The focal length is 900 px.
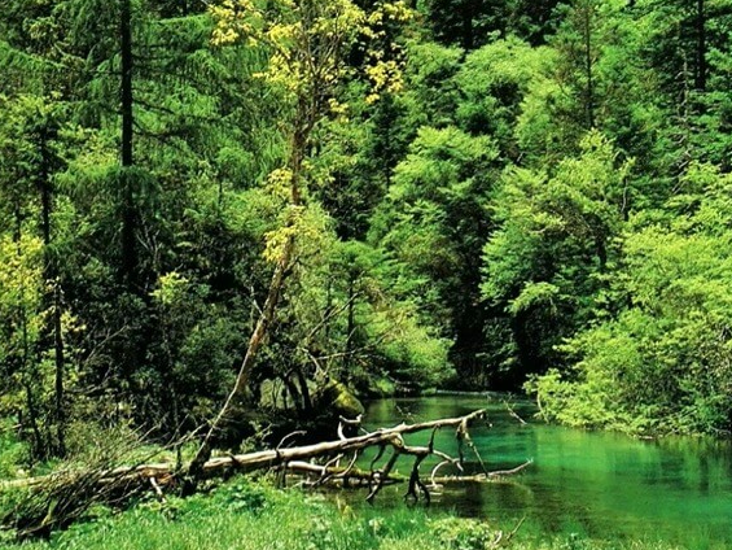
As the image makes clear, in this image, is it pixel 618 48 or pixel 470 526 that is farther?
pixel 618 48

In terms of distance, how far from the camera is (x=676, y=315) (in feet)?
83.3

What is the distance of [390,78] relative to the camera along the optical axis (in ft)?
48.5

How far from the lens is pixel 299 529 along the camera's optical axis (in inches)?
460

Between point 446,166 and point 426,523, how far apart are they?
31842 millimetres

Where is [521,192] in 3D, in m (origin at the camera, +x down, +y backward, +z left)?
(-3.19, -34.51, -6.03)

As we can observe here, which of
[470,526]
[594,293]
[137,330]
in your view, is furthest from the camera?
[594,293]

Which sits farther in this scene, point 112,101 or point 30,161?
point 112,101

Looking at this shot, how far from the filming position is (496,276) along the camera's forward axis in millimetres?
37252

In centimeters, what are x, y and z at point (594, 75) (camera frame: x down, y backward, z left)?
(-835, -3708, -957)

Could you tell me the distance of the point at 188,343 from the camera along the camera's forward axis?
20.3 m

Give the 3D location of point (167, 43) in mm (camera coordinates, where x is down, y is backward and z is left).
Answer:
(-5479, -21476, 4681)

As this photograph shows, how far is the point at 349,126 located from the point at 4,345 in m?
27.6

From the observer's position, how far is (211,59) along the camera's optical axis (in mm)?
21407

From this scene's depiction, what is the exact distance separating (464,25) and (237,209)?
30.3 meters

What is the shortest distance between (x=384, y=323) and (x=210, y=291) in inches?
399

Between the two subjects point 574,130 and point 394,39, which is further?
point 394,39

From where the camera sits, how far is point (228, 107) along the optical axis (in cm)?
2353

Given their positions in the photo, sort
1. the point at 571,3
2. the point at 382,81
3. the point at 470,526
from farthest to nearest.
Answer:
the point at 571,3, the point at 382,81, the point at 470,526

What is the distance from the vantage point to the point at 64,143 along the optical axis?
22333 millimetres

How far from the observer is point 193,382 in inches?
798

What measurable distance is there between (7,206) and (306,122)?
8.69 meters

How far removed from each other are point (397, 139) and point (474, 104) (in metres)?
6.19
